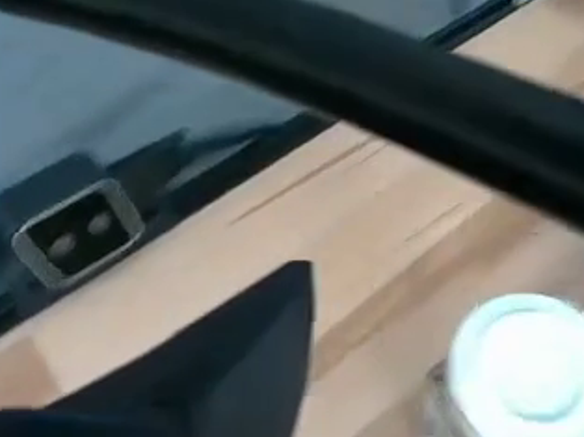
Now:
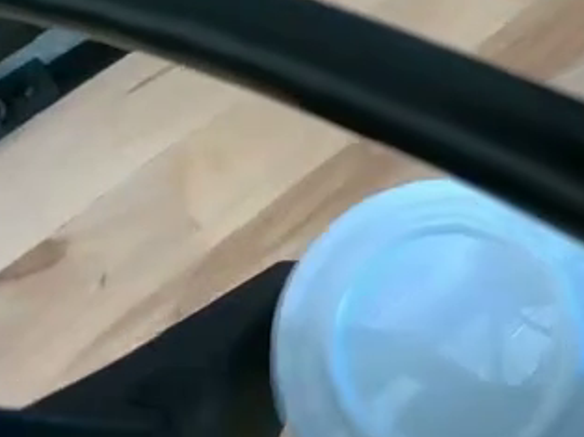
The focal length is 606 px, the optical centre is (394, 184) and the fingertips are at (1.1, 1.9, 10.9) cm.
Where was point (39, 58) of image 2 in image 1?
[168, 192]
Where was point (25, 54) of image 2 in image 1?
[165, 189]
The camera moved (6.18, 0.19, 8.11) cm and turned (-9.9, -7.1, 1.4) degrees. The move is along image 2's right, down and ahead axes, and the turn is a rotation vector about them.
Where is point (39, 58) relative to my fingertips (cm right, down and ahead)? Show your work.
Match in image 1: (168, 192)
Lens distortion: small
Corrected for the turn = (168, 192) rotated by (9.9, 7.1, -1.4) degrees = (247, 93)
Parallax in x = 247 - 39 = 208 px
Pixels from centre = 247 - 394 = -147 px
Depth = (focal length * move right - pixels from centre * move ahead) / parallax = (606 * 6.18 - (-147) * 8.11) / 208 = (3745.08 - (-1192.17)) / 208 = 4937.25 / 208 = 23.7 cm
Right of the camera ~ -14.0 cm
Down from the camera ~ -5.0 cm
Offset = (right, down, depth) - fingertips = (-14.0, -5.0, 23.7) - (1.1, 1.9, 10.9) = (-15.1, -6.9, 12.8) cm
Between the fingers? no
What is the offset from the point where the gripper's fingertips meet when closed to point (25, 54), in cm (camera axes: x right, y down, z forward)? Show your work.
Match in image 1: (165, 189)
Lens distortion: small
Corrected for the turn = (165, 189) rotated by (9.9, 7.1, -1.4) degrees = (244, 90)
Parallax in x = 244 - 25 = 219 px
Pixels from centre = 244 - 394 = -150 px
Depth = (focal length * move right - pixels from centre * move ahead) / parallax = (606 * 6.18 - (-150) * 8.11) / 219 = (3745.08 - (-1216.5)) / 219 = 4961.58 / 219 = 22.7 cm
Right of the camera ~ -14.0 cm
Down from the camera ~ -4.9 cm
Offset = (right, down, depth) - fingertips = (-14.0, -4.9, 22.7) - (1.1, 1.9, 10.9) = (-15.1, -6.8, 11.8) cm
Between the fingers? no
